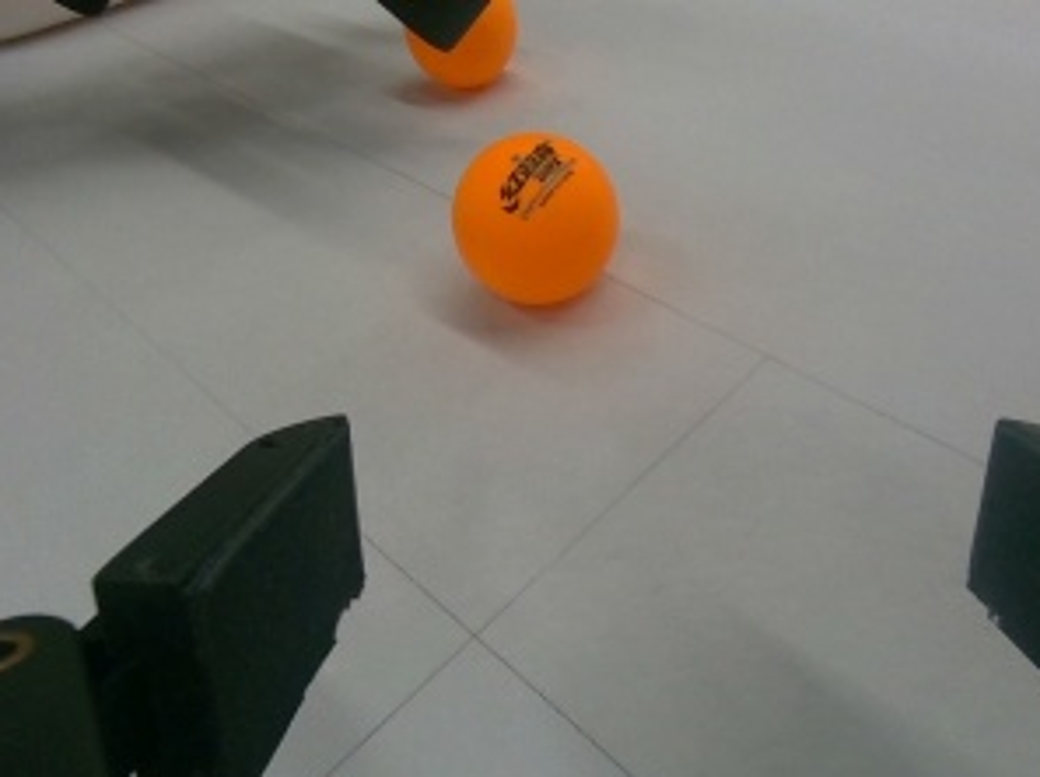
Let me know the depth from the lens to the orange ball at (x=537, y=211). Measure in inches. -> 6.6 inches
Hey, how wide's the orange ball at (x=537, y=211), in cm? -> 3.8 centimeters
